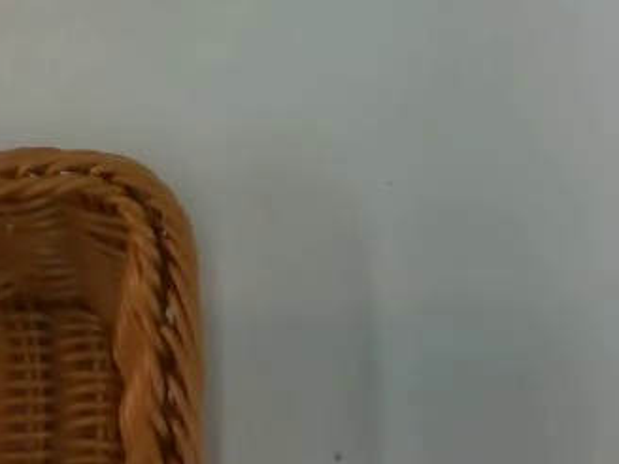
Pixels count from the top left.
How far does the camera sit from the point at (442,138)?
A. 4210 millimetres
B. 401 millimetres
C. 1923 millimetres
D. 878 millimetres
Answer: B
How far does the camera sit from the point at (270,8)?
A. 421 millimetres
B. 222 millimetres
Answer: A
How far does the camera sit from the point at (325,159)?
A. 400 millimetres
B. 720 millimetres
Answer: A
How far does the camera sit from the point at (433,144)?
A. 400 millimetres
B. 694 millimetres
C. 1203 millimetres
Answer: A
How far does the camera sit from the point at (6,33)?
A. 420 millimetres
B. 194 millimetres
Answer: A
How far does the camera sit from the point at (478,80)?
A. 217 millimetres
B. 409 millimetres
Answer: B
